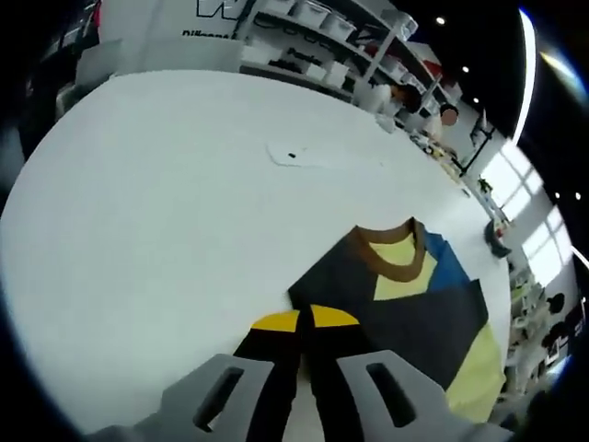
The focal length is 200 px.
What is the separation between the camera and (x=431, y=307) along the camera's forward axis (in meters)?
0.165

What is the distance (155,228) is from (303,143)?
9.73 inches

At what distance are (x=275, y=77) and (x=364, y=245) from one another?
2460 mm

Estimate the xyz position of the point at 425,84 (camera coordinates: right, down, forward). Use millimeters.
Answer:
(2448, -2640, 2466)

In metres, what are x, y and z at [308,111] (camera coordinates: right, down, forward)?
(0.025, -0.277, 0.441)

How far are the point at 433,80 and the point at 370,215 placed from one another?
3.791 metres

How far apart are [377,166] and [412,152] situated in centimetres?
50.7

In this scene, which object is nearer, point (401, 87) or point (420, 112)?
point (401, 87)

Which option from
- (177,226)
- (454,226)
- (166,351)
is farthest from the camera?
(454,226)

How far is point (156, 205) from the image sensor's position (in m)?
0.131

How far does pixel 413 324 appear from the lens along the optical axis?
0.143 meters

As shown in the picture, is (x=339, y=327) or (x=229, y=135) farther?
(x=229, y=135)

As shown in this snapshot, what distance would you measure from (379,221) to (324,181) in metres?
0.087

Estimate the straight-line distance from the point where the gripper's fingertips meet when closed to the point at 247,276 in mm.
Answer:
36

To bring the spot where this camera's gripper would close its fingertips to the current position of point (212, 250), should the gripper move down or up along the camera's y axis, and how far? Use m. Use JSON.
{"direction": "up", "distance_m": 0.030}

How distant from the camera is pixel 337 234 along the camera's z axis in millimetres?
189

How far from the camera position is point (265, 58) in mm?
1304

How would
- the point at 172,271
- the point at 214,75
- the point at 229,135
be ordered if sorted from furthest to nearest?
the point at 214,75 → the point at 229,135 → the point at 172,271

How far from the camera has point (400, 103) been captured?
48.31 inches

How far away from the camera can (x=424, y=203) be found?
0.357 m

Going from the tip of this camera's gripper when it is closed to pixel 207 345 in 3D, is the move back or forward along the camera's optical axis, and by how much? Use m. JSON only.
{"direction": "back", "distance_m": 0.036}

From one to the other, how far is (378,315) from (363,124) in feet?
2.075

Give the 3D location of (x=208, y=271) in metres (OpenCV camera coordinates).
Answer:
(-0.061, 0.034, 0.119)

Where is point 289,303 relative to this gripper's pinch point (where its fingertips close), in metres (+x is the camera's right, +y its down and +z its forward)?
(-0.004, 0.007, 0.003)

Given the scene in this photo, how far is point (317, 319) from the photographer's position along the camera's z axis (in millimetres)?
86

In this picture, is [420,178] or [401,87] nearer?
[420,178]

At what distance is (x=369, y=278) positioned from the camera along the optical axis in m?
0.160
